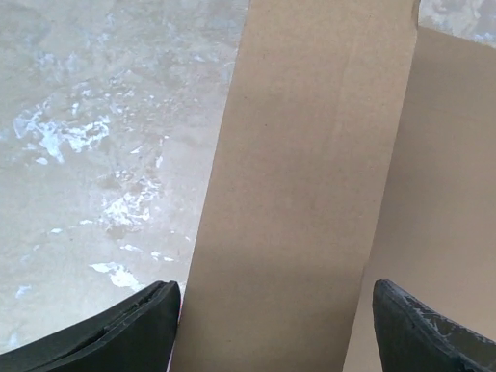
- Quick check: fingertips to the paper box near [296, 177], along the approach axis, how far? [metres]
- ~0.021 metres.
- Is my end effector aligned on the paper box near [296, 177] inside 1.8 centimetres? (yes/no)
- No.
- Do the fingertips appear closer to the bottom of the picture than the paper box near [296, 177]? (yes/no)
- Yes.
